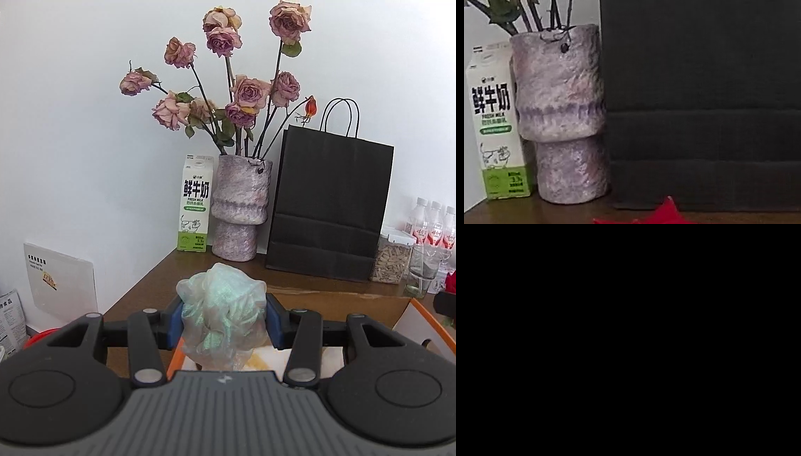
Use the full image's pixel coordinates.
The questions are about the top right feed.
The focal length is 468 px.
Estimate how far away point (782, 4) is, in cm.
50.2
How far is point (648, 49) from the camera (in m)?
0.572
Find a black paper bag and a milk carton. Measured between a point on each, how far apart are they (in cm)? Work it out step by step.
Black paper bag: pixel (706, 81), depth ≈ 56.1 cm
Milk carton: pixel (496, 121), depth ≈ 67.3 cm
Gap in the image plane ≈ 30.4 cm
Depth gap = 67.3 - 56.1 = 11.2 cm
Total distance = √(gap in the image plane² + depth gap²) = √(30.4² + 11.2²) = 32.4 cm
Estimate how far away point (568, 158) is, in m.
0.648
